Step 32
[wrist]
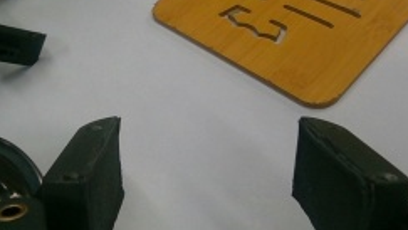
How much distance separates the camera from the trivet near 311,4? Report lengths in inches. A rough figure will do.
9 inches
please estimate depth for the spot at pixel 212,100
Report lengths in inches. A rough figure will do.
8 inches
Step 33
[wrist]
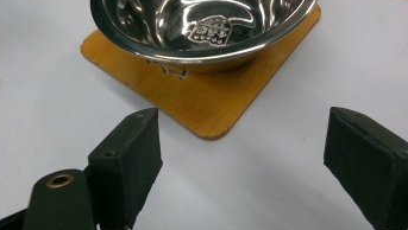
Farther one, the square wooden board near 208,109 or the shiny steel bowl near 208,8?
the shiny steel bowl
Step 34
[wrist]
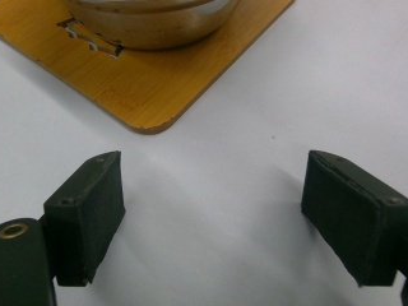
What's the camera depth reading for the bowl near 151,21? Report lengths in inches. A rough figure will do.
5 inches
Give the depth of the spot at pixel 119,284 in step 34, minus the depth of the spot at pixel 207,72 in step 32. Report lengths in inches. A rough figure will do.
-5 inches
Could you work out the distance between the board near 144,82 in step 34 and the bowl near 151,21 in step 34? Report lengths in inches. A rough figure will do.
1 inch
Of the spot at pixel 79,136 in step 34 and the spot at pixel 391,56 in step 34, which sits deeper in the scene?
the spot at pixel 391,56 in step 34
